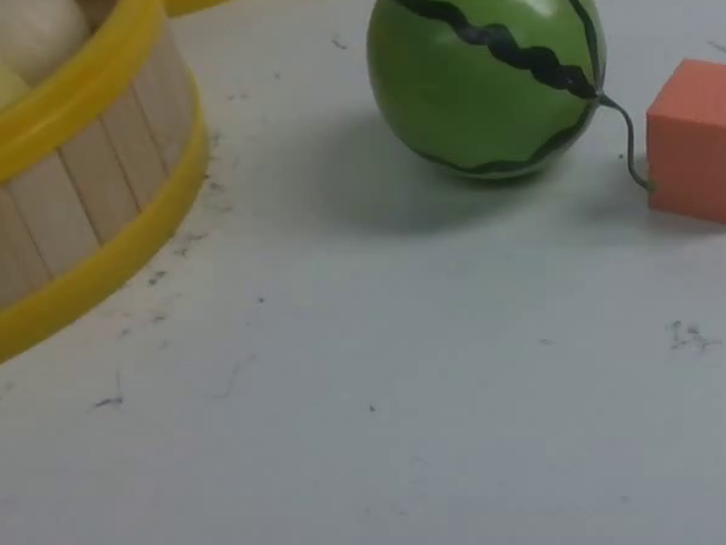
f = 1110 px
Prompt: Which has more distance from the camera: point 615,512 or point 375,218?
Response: Point 375,218

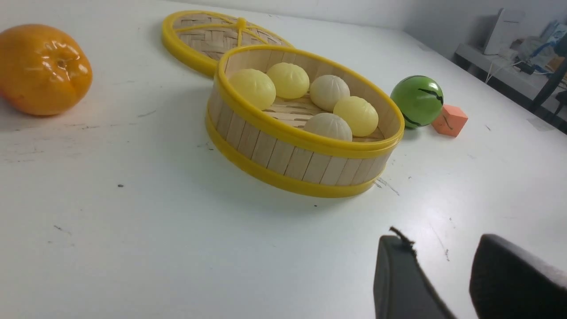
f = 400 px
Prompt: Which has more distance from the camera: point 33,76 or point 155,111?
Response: Point 155,111

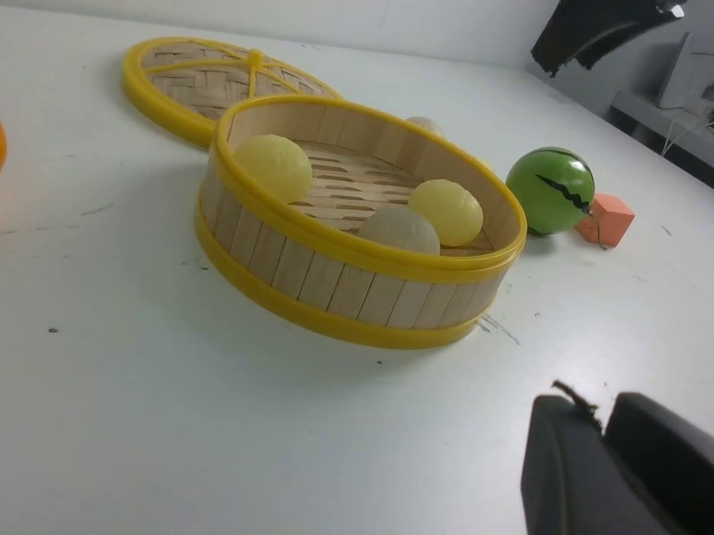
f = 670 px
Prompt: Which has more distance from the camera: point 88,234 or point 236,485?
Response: Point 88,234

